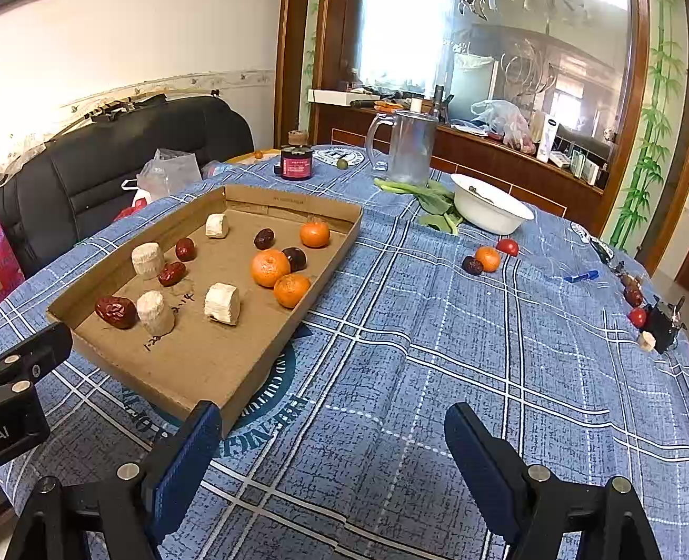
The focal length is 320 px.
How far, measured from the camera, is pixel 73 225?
808 mm

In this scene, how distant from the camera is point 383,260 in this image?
369 mm

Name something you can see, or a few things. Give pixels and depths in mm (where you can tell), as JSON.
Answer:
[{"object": "white bowl", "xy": [492, 211], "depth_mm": 441}, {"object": "shallow cardboard tray", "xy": [211, 353], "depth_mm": 228}, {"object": "loose orange", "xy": [487, 258], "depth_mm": 371}, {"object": "blue pen", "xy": [583, 276], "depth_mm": 416}, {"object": "glass pitcher", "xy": [408, 148]}, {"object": "dark jar", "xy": [296, 161], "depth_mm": 552}]

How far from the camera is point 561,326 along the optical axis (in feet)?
1.012

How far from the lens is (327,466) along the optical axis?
16.8 centimetres

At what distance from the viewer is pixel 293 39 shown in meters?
1.273

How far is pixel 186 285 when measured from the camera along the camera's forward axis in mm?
290

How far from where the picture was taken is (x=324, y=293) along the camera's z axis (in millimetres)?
310

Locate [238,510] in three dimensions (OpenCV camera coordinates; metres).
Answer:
(-0.058, 0.125, 0.137)

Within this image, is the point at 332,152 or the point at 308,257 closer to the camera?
the point at 308,257

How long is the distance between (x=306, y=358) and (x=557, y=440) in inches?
8.44

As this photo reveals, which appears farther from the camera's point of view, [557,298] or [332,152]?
[332,152]

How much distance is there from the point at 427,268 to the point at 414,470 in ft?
0.783

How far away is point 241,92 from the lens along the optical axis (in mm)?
1470

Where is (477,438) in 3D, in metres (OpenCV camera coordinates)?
(0.040, 0.046, 0.082)

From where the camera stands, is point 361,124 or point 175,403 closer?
point 175,403

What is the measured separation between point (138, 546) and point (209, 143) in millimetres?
1455

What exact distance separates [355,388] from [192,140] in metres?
1.313
